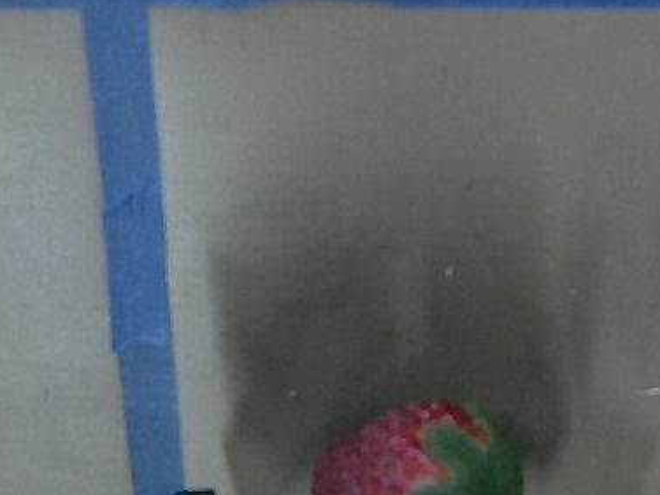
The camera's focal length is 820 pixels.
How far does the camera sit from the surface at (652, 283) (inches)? Along the camera's viewing axis, the surface at (652, 283) is 5.2 in out.
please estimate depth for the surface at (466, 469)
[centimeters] The camera is separated from the surface at (466, 469) by 12.3 cm.
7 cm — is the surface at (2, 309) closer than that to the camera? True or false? false
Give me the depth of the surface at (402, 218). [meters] From the lens, the surface at (402, 218) is about 0.132 m away.
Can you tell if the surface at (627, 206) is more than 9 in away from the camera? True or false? false
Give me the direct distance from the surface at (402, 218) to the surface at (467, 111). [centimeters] distance from the surface at (402, 218) to the surface at (467, 111) is roughly 2.0 cm
